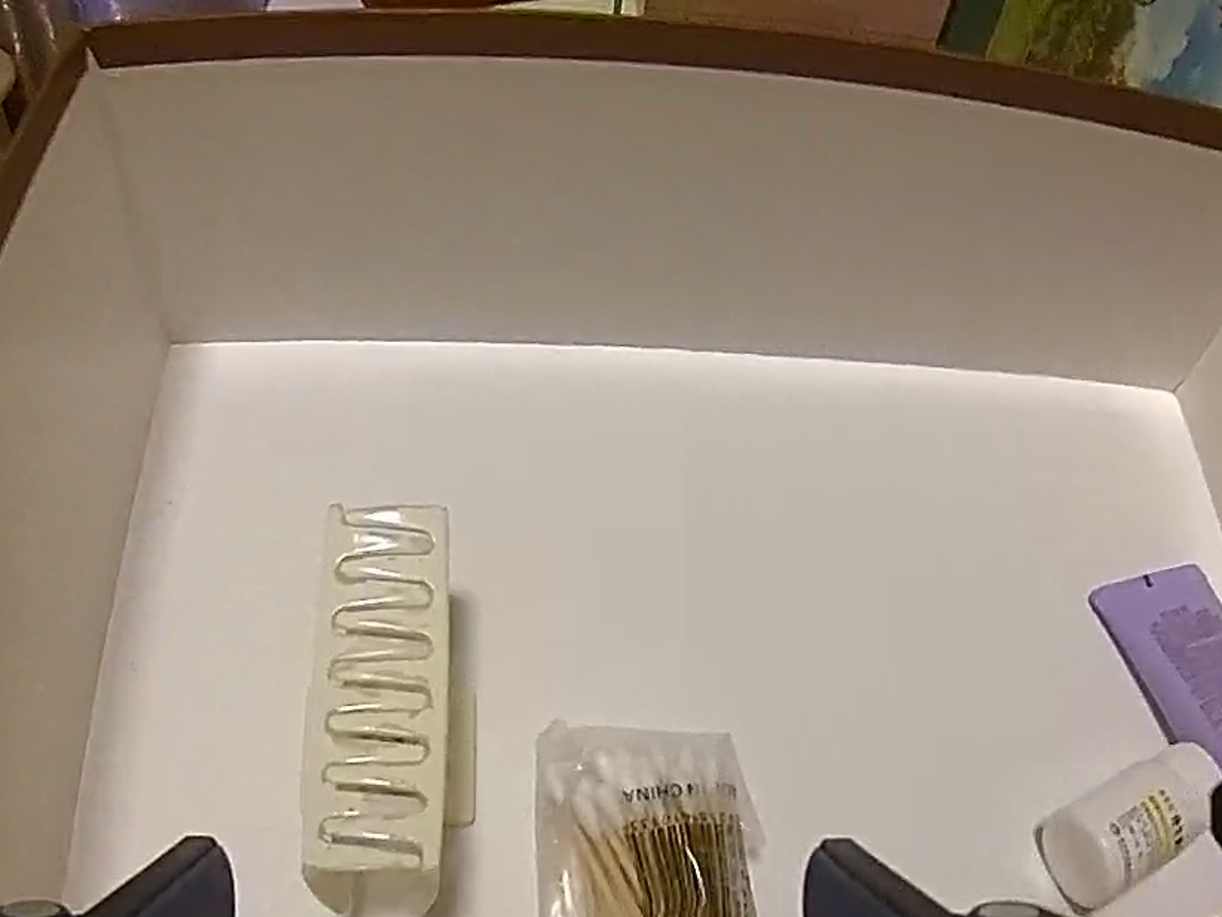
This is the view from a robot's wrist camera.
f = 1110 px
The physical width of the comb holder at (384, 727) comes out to 3.0 cm.
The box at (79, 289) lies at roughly 24.3 cm from the camera.
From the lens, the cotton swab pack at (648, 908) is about 22.6 cm away.
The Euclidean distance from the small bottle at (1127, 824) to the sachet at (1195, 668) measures 6.5 cm.
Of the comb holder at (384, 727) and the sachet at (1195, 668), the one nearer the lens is the comb holder.
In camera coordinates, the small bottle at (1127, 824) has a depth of 23.7 cm.
